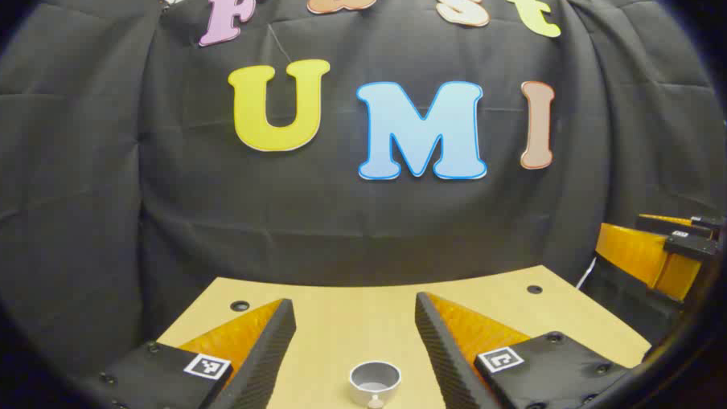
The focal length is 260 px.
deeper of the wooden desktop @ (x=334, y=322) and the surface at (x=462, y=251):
surface at (x=462, y=251)
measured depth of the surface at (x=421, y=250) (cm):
81
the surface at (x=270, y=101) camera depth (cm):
73
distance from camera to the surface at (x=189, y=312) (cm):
56
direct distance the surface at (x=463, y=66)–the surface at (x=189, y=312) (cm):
126
